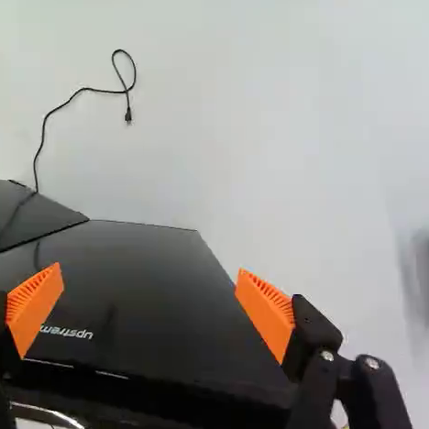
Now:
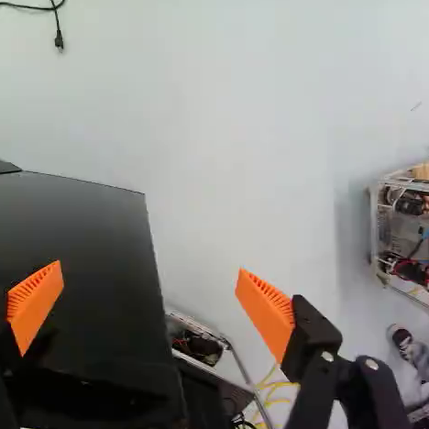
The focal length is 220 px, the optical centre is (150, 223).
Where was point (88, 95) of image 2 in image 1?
[150, 157]
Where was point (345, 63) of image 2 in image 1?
[393, 119]
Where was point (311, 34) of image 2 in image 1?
[356, 96]
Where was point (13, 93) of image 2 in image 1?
[88, 157]
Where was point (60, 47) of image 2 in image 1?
[130, 120]
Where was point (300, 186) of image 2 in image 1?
[357, 236]
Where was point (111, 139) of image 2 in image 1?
[167, 193]
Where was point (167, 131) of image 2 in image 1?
[218, 185]
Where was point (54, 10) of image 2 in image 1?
[126, 93]
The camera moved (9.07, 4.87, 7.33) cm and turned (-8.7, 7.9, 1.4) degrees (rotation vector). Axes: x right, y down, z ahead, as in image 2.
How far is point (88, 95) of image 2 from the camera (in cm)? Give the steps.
In image 1: (150, 157)
Lens distortion: small
With the camera's turn undone = (150, 157) rotated by (8.7, -7.9, -1.4) degrees = (116, 118)
Disparity in x = 116 - 88 = 28 px
Pixels from centre = 116 - 150 = -34 px
Depth = (focal length * move right - pixels from centre * move ahead) / disparity = (220 * 9.07 - (-34) * 7.33) / 28 = (1995.4 - (-249.22)) / 28 = 2244.62 / 28 = 80.2 cm
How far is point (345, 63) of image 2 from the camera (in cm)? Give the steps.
In image 1: (393, 119)
Lens distortion: too large to triangulate
Estimated depth ≈ 82.9 cm
